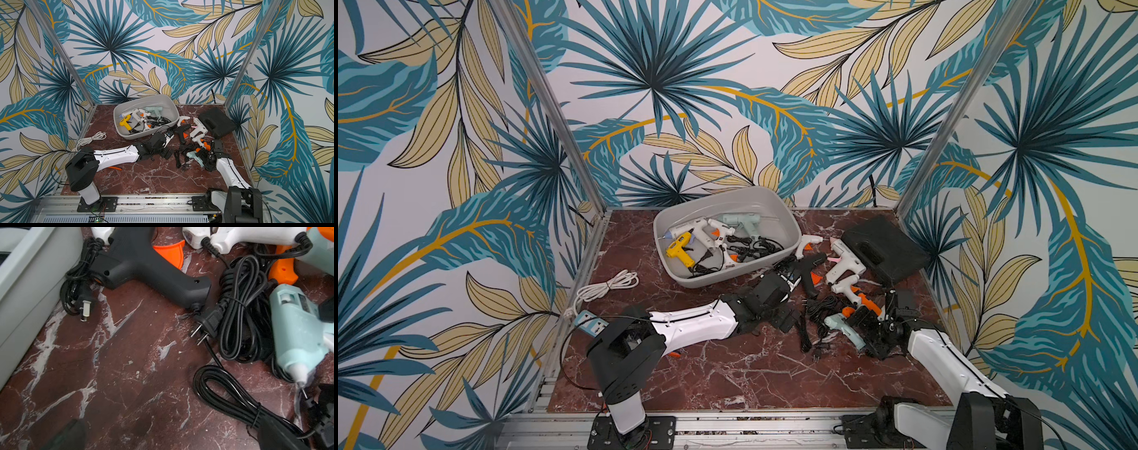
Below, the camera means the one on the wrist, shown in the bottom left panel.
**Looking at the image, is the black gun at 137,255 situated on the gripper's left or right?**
left

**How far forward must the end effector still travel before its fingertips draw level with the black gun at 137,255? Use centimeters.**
16.1

